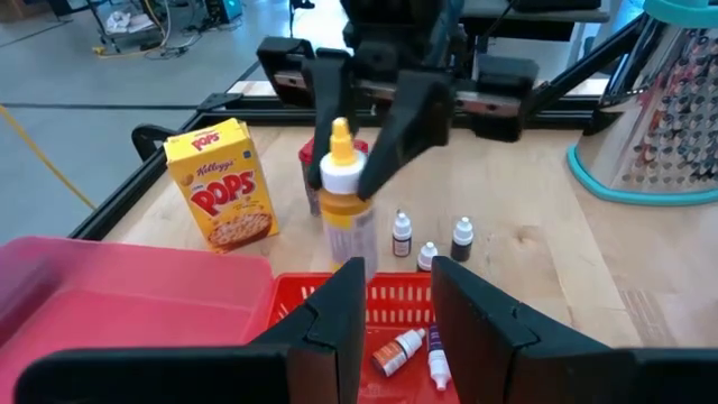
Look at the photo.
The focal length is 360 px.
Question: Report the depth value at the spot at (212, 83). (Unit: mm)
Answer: That's 2967 millimeters.

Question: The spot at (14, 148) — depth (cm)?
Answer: About 235.3 centimeters.

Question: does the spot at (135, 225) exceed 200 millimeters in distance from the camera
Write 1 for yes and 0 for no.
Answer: 1

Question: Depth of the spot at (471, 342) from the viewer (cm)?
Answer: Somewhere near 7.5 centimeters.

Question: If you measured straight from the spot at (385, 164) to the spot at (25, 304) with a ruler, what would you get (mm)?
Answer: I get 363 millimeters.

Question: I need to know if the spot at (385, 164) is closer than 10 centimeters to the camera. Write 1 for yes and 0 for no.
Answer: 0

